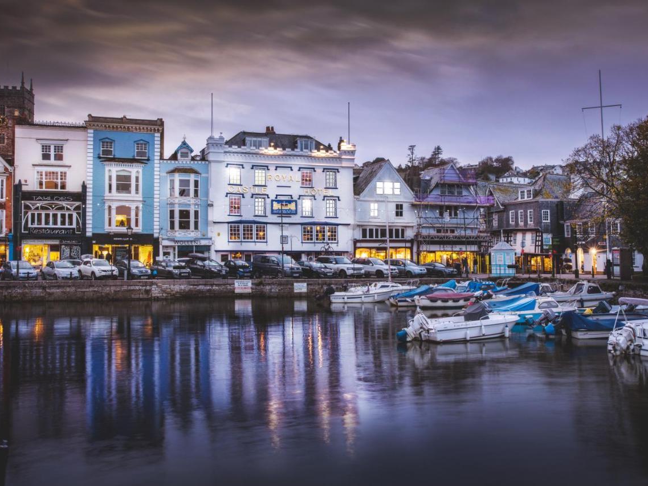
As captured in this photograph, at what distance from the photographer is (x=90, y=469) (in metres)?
12.6

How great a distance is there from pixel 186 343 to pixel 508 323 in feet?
51.5

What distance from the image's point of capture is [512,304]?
33821 millimetres

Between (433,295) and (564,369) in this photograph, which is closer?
(564,369)

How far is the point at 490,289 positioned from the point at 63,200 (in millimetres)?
42131

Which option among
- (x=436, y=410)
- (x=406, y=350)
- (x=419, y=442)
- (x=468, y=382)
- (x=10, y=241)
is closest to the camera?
(x=419, y=442)

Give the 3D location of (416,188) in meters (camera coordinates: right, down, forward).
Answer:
(11.35, -6.61, 72.35)

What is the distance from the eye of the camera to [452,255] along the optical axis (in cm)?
6998

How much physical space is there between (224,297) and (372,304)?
12.6m

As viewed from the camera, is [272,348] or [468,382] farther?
[272,348]

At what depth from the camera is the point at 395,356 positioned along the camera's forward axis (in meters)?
24.7

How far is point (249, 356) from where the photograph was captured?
25.0 m

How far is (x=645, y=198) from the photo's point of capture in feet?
120

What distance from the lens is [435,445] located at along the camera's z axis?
13.9 m

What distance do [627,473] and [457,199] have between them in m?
60.6

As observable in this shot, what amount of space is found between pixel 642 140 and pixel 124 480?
136 ft

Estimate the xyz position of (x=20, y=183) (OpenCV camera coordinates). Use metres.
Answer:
(-30.08, -5.88, 59.36)

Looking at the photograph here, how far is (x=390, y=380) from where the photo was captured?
20.3 m

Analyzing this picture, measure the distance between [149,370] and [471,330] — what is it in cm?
1474

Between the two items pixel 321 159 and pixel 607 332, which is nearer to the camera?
pixel 607 332

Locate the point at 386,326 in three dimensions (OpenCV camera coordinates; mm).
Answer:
(3589, 4803, 34234)

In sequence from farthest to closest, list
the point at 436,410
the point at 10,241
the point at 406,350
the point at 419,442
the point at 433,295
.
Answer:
the point at 10,241, the point at 433,295, the point at 406,350, the point at 436,410, the point at 419,442

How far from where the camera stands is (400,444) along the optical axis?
13.9 m
